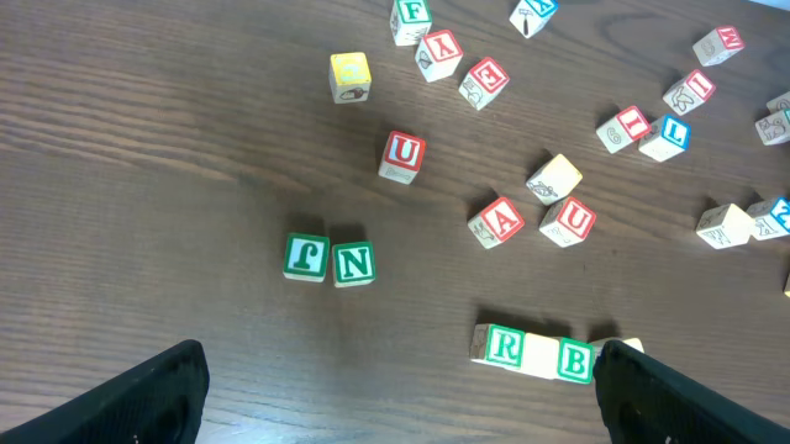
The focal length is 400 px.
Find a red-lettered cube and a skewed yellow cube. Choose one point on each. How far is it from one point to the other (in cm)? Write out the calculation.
Red-lettered cube: at (404, 152), depth ≈ 32.9 cm
Skewed yellow cube: at (349, 72), depth ≈ 33.9 cm
Difference in the image plane ≈ 8.3 cm
Depth difference = 33.9 - 32.9 = 1.0 cm
Straight-line distance = sqrt(difference in the image plane^2 + depth difference^2) = sqrt(8.3^2 + 1.0^2) = 8.4 cm
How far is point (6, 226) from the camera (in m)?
0.28
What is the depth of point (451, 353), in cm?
32.6
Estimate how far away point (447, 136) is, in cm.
37.7
